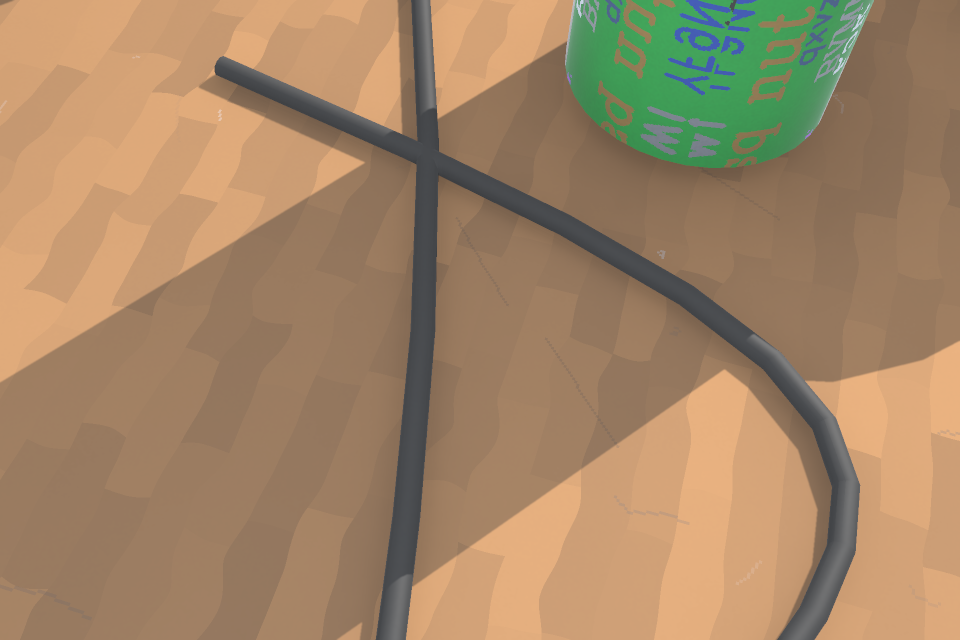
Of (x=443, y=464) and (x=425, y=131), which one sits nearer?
(x=443, y=464)

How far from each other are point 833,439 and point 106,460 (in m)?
0.138

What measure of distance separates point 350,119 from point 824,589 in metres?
0.143

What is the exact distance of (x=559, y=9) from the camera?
271 mm

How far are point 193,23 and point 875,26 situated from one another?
0.586 feet

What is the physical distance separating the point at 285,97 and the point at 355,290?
56 mm

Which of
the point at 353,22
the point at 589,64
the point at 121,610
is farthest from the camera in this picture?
the point at 353,22

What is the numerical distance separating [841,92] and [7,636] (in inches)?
8.68

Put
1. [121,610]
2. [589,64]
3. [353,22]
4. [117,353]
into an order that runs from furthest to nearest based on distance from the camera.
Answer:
[353,22] → [589,64] → [117,353] → [121,610]

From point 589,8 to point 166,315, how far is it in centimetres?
11.1

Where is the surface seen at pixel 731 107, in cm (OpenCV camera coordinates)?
(5.3, -4.5, 21.7)

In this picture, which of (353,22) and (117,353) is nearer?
(117,353)

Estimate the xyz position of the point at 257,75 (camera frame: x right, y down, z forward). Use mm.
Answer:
(-53, -58, 244)

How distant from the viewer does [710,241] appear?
0.750 feet

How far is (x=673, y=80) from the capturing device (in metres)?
0.215

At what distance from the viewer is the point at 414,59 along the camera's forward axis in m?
0.252

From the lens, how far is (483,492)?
0.629ft

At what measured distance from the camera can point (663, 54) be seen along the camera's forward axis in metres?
0.211

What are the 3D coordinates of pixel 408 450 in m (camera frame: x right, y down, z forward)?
(-0.013, 0.024, 0.190)

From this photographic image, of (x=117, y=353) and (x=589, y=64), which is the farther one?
(x=589, y=64)

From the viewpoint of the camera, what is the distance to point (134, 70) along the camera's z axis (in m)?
0.250

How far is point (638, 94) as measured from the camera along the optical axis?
0.223 m

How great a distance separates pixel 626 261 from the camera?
0.219 m
